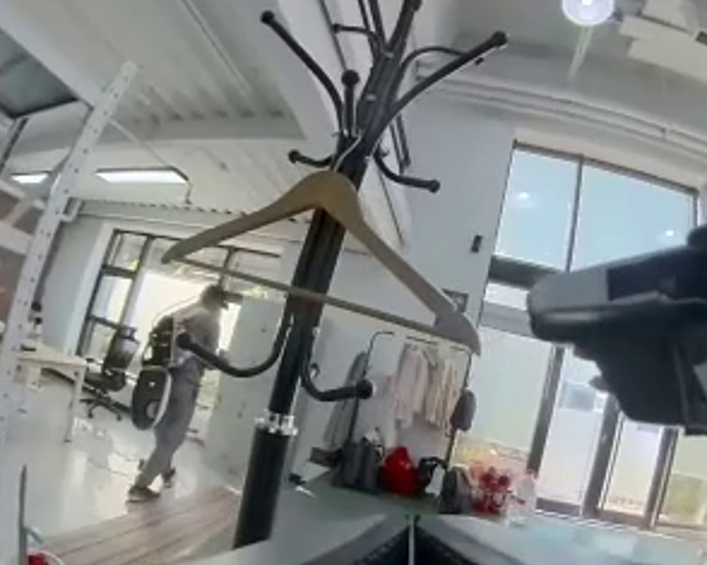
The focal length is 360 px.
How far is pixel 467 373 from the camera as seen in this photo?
11.833 feet

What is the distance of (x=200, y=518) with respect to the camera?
204.5 centimetres

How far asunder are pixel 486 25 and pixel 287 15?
4135 millimetres

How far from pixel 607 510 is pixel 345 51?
4.99m

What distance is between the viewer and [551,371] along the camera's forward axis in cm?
364.1

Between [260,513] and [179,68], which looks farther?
[179,68]

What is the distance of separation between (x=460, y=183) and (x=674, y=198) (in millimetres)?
3088

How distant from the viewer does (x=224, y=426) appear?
3472 mm

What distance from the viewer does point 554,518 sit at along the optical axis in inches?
119.87

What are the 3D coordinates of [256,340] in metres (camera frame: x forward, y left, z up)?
(3.668, 1.003, -0.575)

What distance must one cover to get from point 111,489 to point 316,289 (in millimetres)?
3012

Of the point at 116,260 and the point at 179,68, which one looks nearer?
the point at 179,68

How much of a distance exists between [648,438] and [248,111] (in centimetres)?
526.5

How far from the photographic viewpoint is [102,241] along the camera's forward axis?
511.5 centimetres

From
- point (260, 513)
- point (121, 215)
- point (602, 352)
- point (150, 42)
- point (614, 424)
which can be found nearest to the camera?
point (602, 352)

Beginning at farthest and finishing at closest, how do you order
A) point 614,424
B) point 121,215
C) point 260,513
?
point 121,215 → point 614,424 → point 260,513

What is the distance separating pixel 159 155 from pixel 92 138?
2.86 m

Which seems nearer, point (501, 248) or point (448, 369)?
point (448, 369)

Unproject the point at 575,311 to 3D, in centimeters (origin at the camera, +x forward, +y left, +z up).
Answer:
(19.3, -13.3, -1.5)

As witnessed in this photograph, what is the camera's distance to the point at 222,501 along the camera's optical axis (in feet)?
8.04

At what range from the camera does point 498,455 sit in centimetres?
345.6

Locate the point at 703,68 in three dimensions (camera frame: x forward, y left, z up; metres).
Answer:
(2.865, -3.947, 2.732)

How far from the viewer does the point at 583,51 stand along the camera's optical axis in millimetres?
3549
